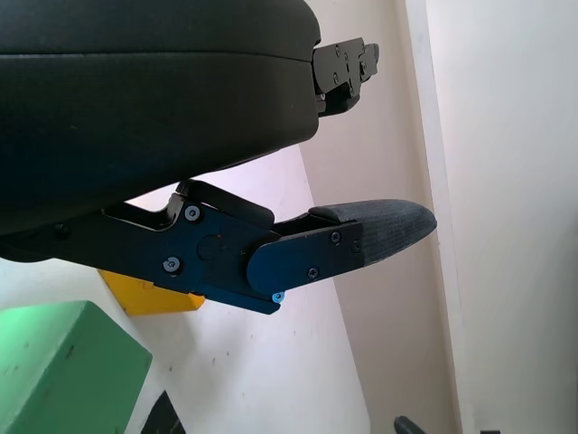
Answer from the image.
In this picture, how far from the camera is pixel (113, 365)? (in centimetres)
Close to 13.1 centimetres.
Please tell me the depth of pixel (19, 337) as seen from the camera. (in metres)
I'd say 0.128 metres.
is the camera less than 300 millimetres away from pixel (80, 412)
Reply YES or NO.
YES
